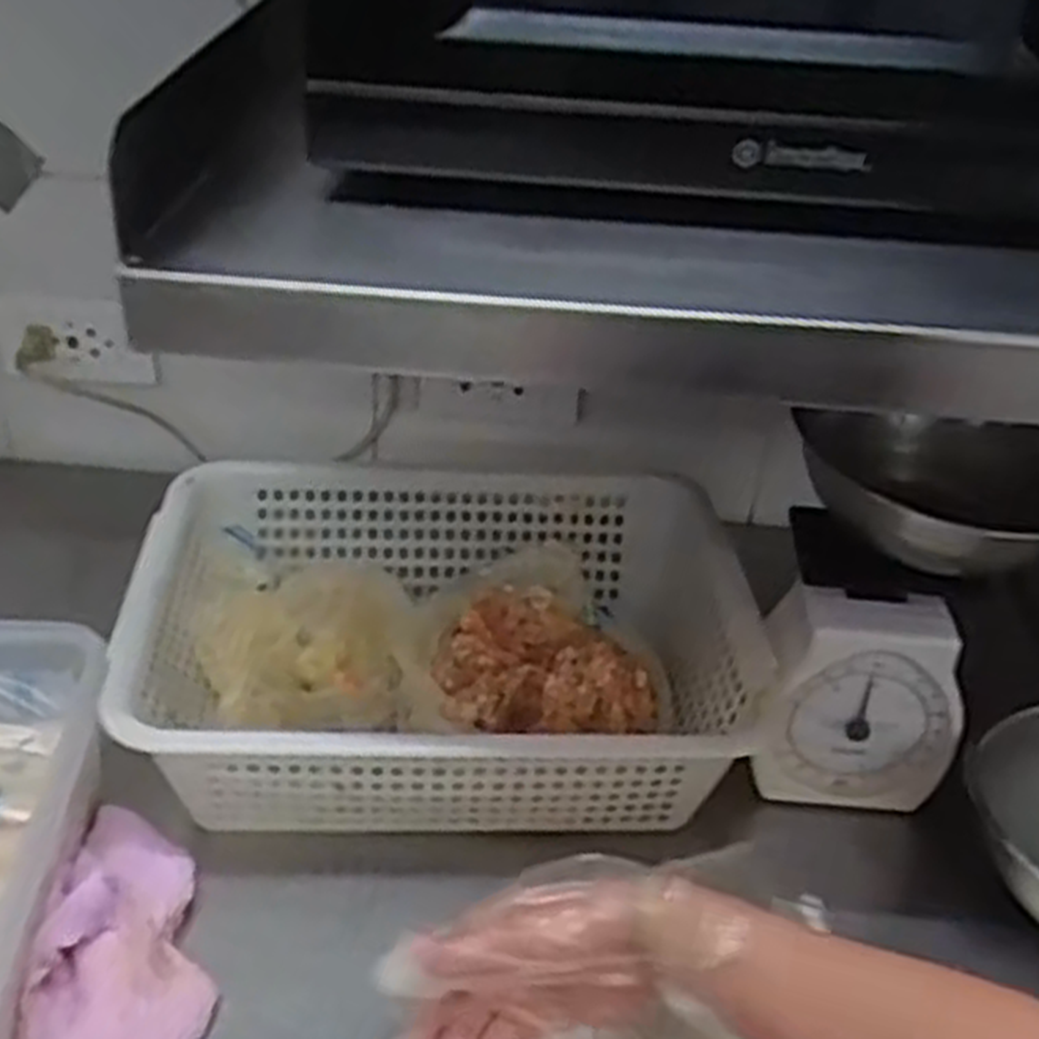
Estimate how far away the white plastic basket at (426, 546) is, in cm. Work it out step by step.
Opposite edges: (109, 652), (773, 652)
Actual size ≈ 39.6 cm
Size in the image = 773 - 109 = 664 px
Focal length ≈ 1190 px
Depth = focal length · actual size / size in the image = 1190 · 39.6 / 664 = 71.0 cm
